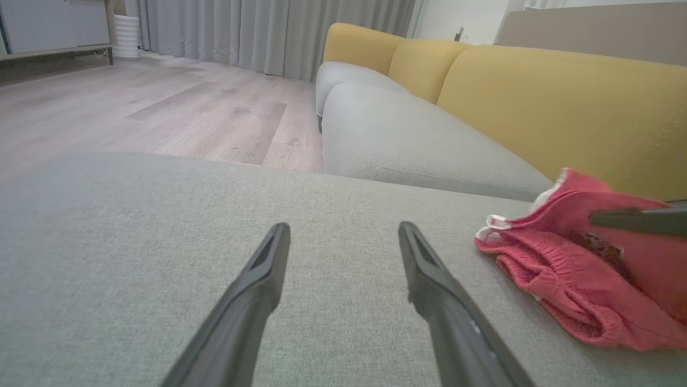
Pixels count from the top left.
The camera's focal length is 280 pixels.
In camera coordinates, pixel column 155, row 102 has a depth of 165.1 centimeters.
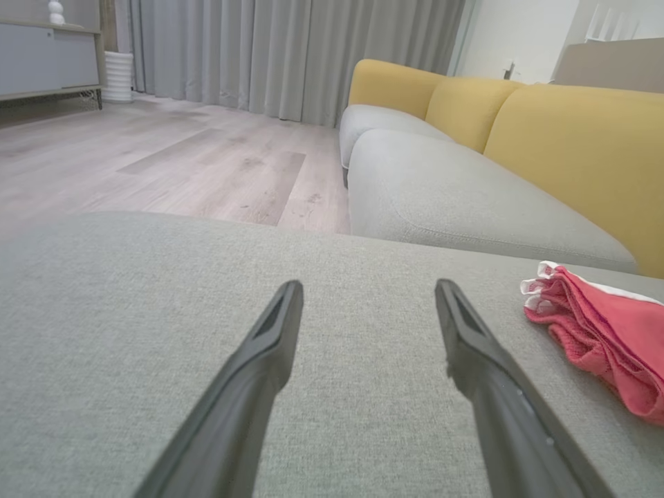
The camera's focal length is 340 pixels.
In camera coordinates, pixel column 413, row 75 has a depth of 252.9 centimeters.
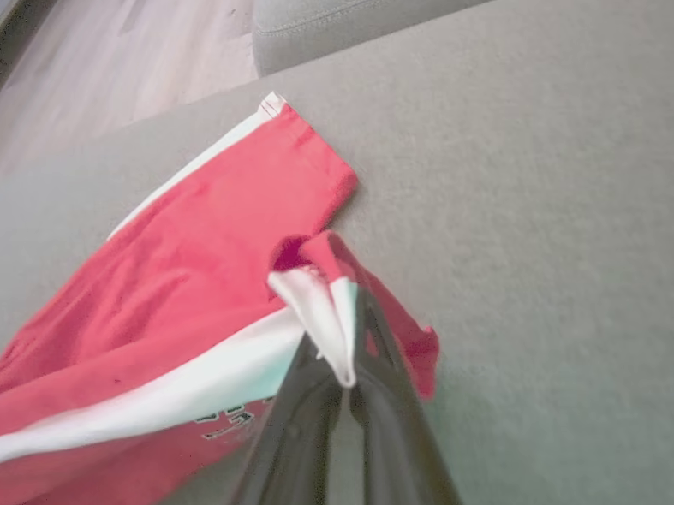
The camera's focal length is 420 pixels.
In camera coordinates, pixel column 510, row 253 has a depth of 21.6 centimeters.
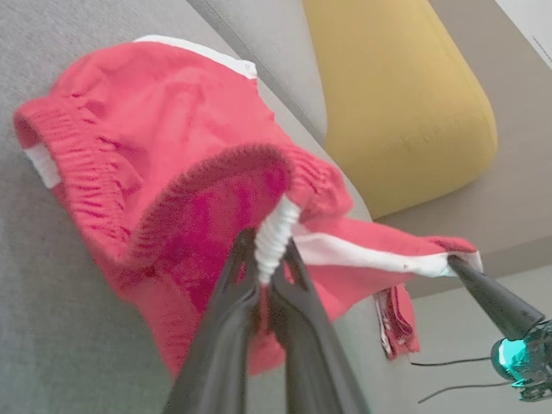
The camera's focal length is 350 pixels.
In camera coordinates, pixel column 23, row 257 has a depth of 13.9 centimeters.
